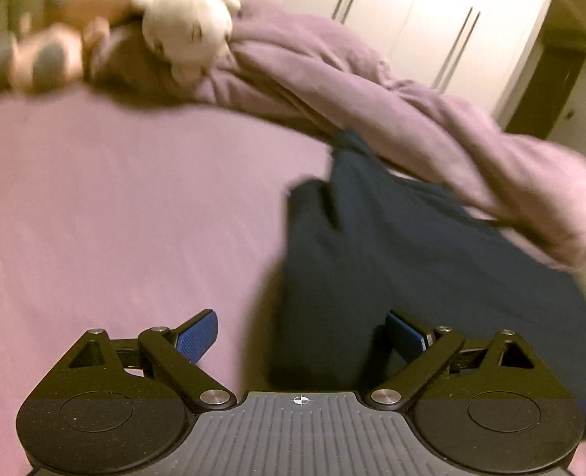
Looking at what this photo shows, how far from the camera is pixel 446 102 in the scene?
0.486m

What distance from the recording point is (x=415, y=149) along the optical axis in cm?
46.7

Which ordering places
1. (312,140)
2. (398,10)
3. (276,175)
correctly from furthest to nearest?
(398,10)
(312,140)
(276,175)

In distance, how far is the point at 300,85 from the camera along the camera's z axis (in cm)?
44.5

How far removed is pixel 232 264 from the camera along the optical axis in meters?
0.227

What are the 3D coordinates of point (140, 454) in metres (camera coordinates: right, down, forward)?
(-0.030, 0.042, 0.038)

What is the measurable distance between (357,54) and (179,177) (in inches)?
18.15

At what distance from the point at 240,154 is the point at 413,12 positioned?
6.099ft

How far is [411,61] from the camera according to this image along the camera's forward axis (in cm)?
154.8

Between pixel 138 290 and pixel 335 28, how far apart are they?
0.632 m

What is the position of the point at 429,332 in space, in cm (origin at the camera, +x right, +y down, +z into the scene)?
(5.3, 3.6, 9.9)

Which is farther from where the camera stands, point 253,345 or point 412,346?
point 253,345

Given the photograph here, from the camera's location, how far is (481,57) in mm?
1356

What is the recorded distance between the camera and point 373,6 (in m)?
1.372

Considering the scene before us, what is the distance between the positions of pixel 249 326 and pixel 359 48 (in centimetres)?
59.2

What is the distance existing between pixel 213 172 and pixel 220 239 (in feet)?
0.371

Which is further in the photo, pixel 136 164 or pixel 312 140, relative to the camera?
pixel 312 140

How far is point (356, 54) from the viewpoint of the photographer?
20.01 inches

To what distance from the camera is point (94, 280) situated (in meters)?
0.171

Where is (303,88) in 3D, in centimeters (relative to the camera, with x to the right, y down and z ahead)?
(1.6, -25.5, 44.9)

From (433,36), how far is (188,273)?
6.742 ft

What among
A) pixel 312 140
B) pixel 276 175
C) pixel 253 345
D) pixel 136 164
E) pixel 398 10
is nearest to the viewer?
pixel 253 345
